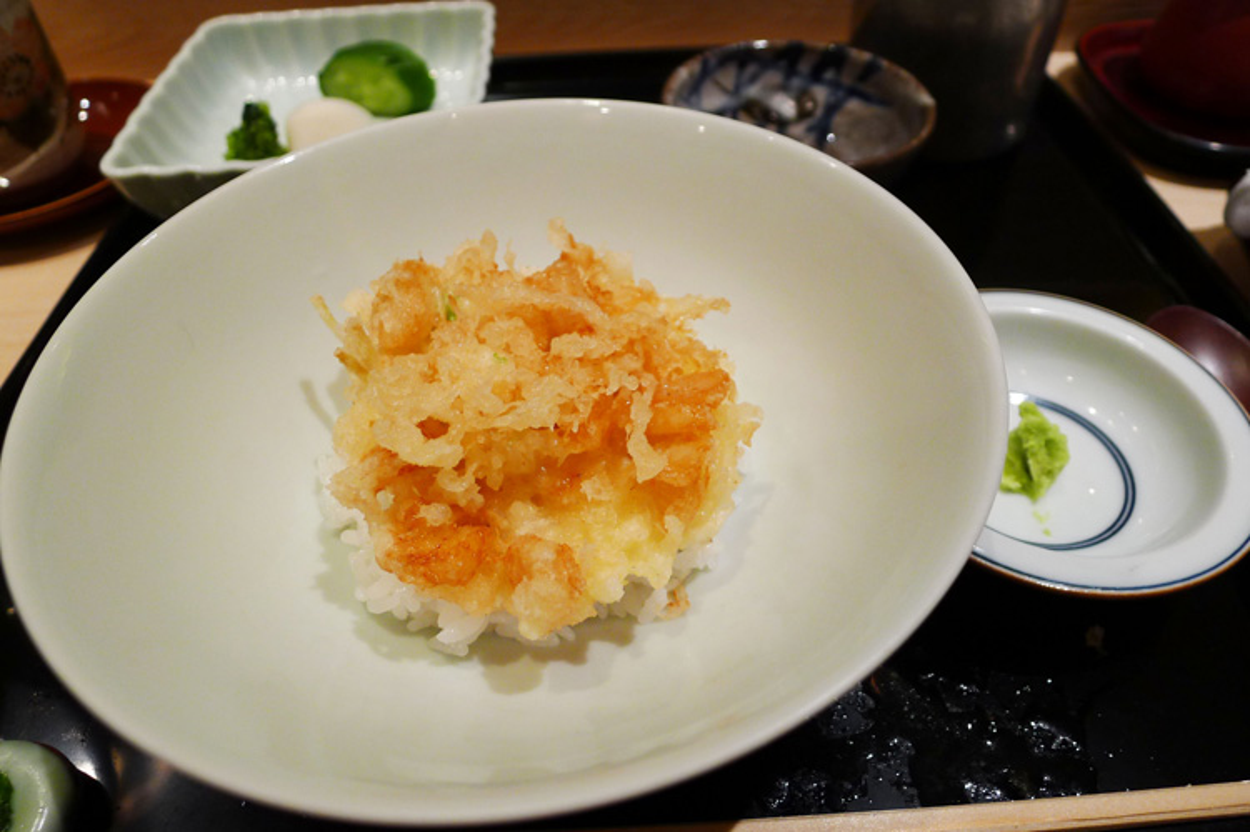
The Euclidean distance from the green wasabi paste seen at (1034, 454) to the small dark bowl seen at (814, 100) measures 6.3 inches.
The vector from point (1112, 270) to the white rice seen at (454, 616) has a length of 8.6 inches.
Straight-line distance, the green pickled vegetable seen at (379, 79) to the crispy tempura fritter seen at (535, 432): 8.5 inches.
For the crispy tempura fritter versus point (1114, 67), closer to the camera is the crispy tempura fritter.
The actual distance between point (184, 385) and point (1114, 67) is close to 13.0 inches.
As far as I can tell, the green wasabi paste is 8.8 inches from the camera.
In this image, the small dark bowl seen at (814, 100) is behind the white rice seen at (454, 616) by roughly 6.4 inches.
